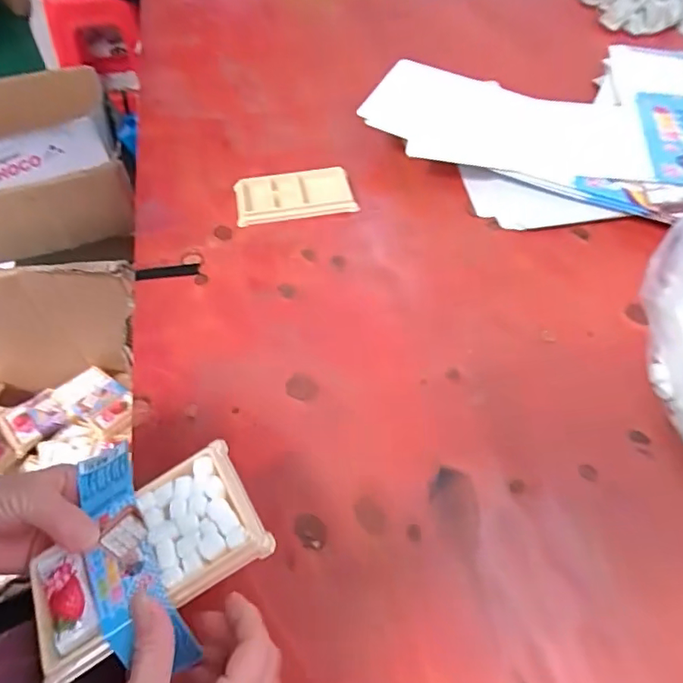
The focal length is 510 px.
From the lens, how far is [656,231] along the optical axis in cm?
53.9

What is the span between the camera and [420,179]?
62.9 centimetres

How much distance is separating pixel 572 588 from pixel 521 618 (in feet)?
0.14

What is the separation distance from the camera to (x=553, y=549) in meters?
0.36

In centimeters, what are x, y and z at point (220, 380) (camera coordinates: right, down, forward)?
(-10.8, 3.5, 45.5)

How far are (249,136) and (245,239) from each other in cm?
23.2

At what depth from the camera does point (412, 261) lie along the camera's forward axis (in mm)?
542

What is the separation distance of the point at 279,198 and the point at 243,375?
0.24 metres

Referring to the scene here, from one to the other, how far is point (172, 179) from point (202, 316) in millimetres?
264

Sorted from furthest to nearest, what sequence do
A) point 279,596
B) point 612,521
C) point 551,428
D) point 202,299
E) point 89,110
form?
point 89,110, point 202,299, point 551,428, point 612,521, point 279,596

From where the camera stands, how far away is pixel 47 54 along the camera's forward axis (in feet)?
6.14

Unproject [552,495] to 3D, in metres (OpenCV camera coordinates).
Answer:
(0.156, 0.113, 0.387)

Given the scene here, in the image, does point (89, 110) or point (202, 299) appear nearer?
point (202, 299)

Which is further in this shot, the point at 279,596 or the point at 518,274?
the point at 518,274

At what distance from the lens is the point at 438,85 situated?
67.8 cm

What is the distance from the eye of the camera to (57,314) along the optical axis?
710 mm

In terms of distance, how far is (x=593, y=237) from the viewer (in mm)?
565

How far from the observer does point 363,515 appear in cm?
37.2

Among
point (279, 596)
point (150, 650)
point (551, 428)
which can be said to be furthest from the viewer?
point (551, 428)

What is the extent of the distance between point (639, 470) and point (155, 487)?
351 mm

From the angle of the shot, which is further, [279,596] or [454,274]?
[454,274]

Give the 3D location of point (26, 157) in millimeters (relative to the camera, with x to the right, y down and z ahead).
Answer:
(-804, -469, 1277)

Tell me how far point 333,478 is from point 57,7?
213.1 cm
